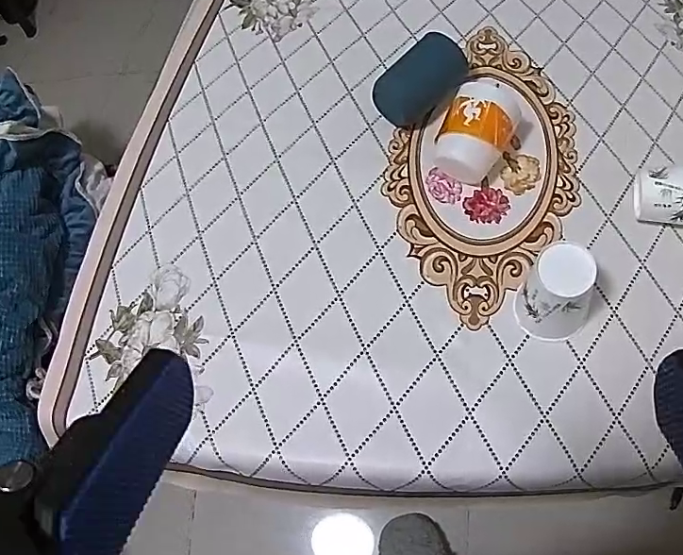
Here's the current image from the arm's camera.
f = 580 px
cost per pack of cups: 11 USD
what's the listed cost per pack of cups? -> 11 USD
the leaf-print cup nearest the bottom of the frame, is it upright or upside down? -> upside down
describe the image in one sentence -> A gripper's jaws reach over a white patterned table holding a few cups and a dark teal cylindrical object, with blue fabric off to the left.
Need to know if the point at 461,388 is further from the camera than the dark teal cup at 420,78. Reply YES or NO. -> NO.
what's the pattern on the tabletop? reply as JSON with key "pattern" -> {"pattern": "dotted diamond grid with flowers and an ornate oval frame"}
